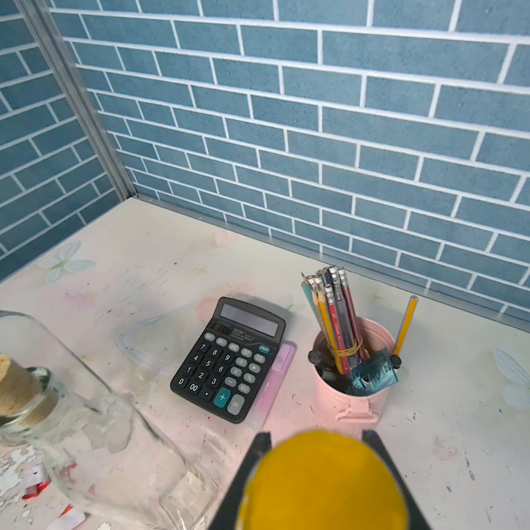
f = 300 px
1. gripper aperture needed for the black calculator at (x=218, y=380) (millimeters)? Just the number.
118
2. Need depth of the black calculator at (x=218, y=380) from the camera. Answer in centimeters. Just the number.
42
